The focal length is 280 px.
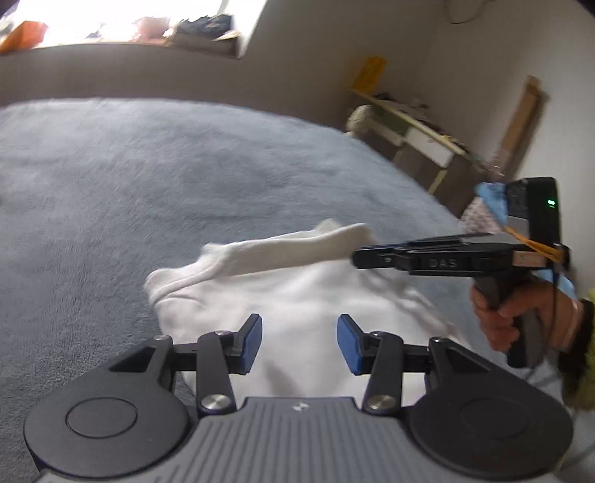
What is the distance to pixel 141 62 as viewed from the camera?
3.328ft

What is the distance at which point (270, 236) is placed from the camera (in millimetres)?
325

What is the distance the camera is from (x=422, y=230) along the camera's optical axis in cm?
54.8

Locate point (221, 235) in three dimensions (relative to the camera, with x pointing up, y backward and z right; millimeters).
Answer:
(7, -294, -82)

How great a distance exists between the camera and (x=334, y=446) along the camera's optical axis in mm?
46

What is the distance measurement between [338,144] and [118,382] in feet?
2.790

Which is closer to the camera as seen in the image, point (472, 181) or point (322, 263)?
point (322, 263)

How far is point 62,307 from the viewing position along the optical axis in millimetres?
154

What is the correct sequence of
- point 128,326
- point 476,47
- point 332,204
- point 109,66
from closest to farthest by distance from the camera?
point 128,326, point 332,204, point 109,66, point 476,47

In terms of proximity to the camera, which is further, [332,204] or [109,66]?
[109,66]

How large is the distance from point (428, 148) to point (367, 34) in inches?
34.23

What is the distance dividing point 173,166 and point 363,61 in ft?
5.454

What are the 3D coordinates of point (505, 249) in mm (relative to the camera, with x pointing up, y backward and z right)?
(-4, -169, 155)

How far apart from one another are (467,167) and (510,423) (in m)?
1.599

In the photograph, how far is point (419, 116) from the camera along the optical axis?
151.4 centimetres

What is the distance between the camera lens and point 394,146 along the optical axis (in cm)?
144.6

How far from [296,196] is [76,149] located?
0.361 metres

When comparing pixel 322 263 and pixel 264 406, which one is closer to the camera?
pixel 264 406

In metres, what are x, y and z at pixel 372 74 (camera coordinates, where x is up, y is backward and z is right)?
(1.070, -1.518, 0.474)

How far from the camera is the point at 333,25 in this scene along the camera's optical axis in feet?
4.166

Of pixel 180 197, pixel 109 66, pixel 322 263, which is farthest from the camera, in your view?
pixel 109 66

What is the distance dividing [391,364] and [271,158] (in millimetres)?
490

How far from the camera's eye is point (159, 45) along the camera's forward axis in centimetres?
100.6
